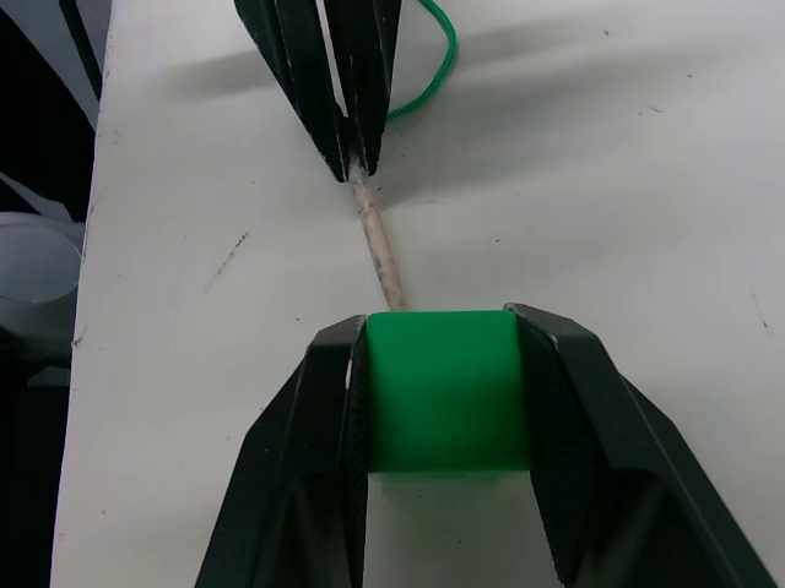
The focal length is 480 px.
- Before I pick it up, is the darker green block wider than 2 inches?
- No
- Tell me how far into the scene the darker green block sits, measured from the camera. (in inches)
- ~3.3 inches
